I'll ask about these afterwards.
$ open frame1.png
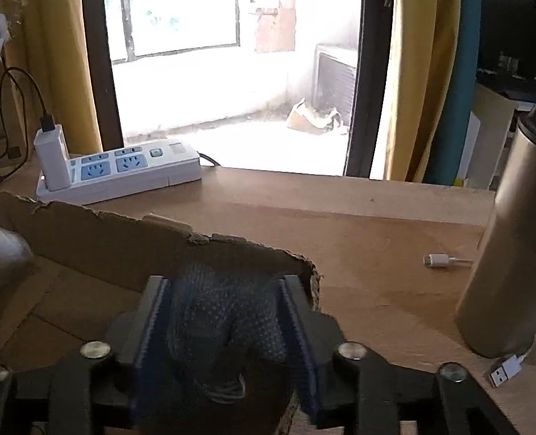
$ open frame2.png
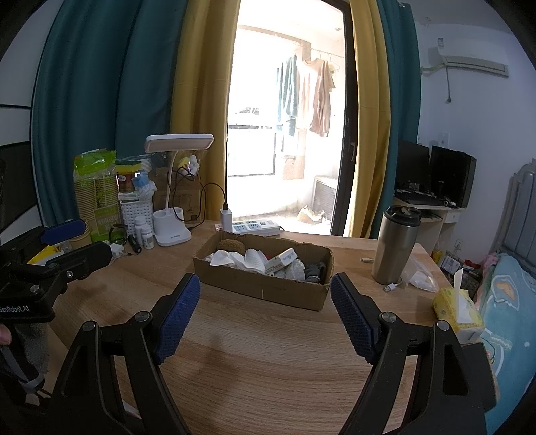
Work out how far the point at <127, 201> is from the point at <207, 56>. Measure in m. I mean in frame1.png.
Roughly 1.722 m
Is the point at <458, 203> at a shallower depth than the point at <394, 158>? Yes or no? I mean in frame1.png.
Yes
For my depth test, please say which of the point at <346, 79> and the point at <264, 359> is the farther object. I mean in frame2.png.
The point at <346, 79>
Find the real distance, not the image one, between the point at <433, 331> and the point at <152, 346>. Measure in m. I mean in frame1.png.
Roughly 0.217 m
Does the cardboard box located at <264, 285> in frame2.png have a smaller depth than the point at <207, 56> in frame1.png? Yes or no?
Yes
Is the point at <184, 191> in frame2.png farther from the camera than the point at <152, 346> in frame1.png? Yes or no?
Yes
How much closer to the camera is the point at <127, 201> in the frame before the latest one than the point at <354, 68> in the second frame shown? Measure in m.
0.619 m
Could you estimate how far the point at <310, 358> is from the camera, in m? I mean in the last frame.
Roughly 0.246 m
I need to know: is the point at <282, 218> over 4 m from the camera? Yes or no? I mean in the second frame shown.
No
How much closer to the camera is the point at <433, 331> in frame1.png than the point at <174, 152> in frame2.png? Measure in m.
0.190 m
